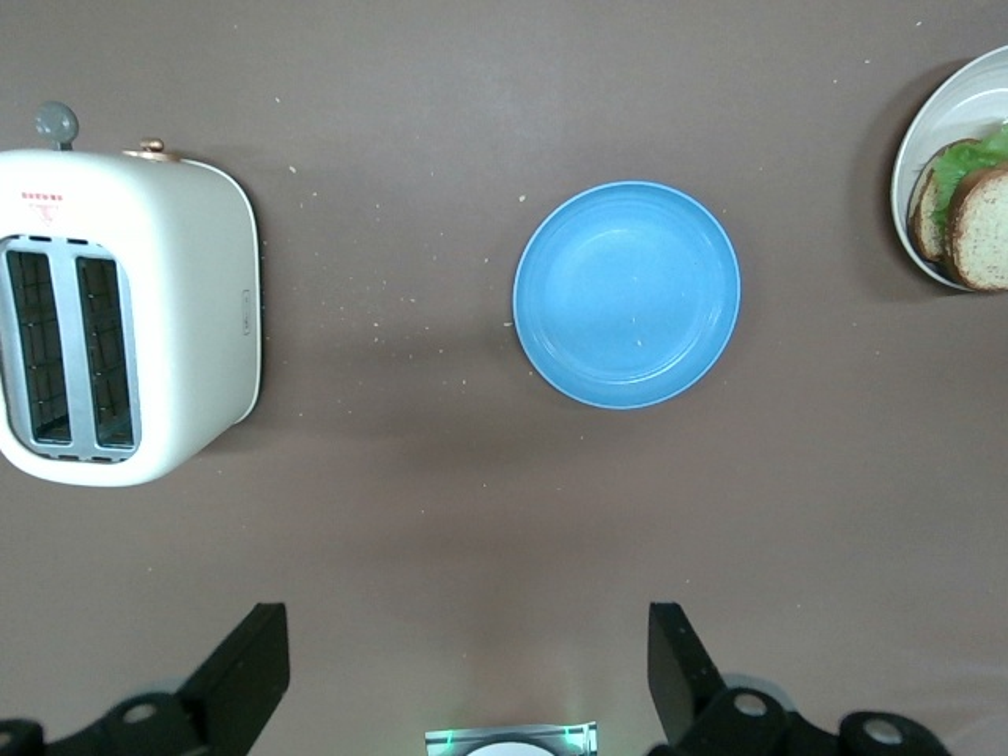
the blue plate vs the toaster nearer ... the toaster
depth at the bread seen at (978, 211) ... 49.0 centimeters
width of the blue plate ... 19.8 centimeters
